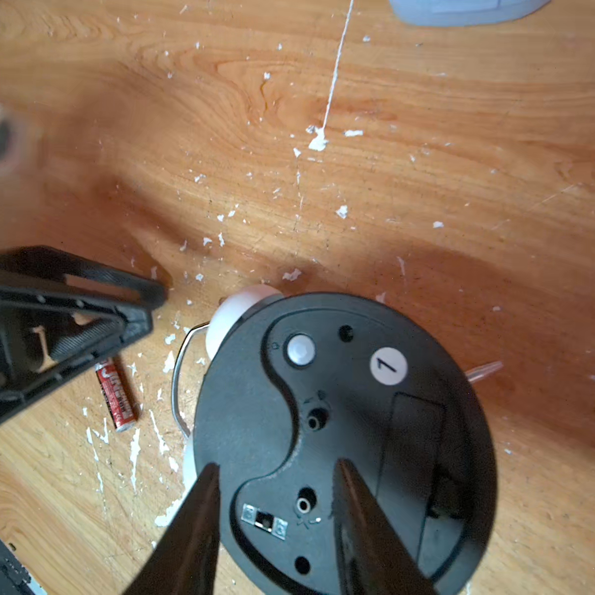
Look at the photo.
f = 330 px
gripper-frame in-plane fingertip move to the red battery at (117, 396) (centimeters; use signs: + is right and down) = -11.0, 7.1
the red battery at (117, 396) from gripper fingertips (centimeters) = 16.9
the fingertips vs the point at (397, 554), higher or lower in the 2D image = higher
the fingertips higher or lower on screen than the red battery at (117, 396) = lower
